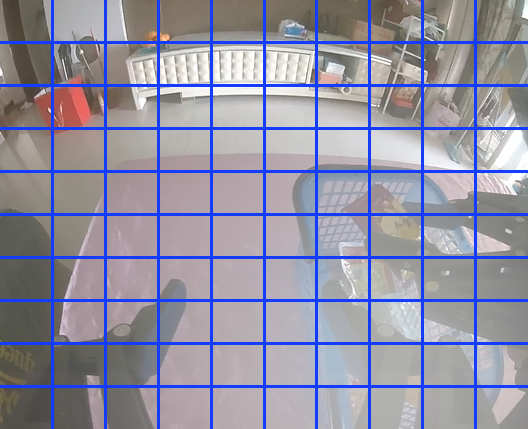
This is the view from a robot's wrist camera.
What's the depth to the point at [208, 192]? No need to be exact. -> ~35 centimeters
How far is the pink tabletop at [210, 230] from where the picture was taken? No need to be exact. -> ~31 centimeters
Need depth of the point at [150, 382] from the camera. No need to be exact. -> ~18 centimeters
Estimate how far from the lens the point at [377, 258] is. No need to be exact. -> ~14 centimeters
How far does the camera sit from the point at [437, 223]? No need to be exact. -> ~14 centimeters
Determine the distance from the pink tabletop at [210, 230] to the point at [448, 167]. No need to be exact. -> ~165 centimeters
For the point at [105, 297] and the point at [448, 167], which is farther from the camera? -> the point at [448, 167]
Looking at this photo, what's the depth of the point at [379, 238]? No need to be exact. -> ~14 centimeters
